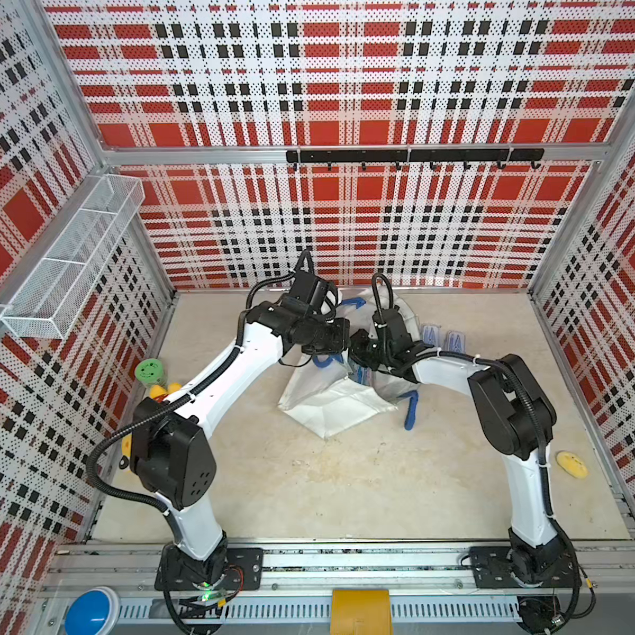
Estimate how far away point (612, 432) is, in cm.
94.3
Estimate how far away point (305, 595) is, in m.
0.728
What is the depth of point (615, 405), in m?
0.933
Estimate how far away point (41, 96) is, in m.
0.751
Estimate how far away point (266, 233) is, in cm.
112.1
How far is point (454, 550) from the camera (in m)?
0.781
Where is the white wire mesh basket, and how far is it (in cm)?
(45, 305), 69.5 cm
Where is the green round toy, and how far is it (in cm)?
(150, 371), 99.5 cm
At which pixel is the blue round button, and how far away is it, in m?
(99, 602), 0.702 m
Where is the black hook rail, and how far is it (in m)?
(363, 156), 0.885 m
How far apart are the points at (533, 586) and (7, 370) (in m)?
1.020
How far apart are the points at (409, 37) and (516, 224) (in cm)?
57.0
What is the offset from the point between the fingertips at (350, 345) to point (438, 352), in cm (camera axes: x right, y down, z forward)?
15.5, 0.7, -13.7
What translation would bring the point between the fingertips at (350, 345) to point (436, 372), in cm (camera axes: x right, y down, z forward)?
15.0, 4.3, -14.2
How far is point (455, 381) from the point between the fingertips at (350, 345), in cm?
26.0
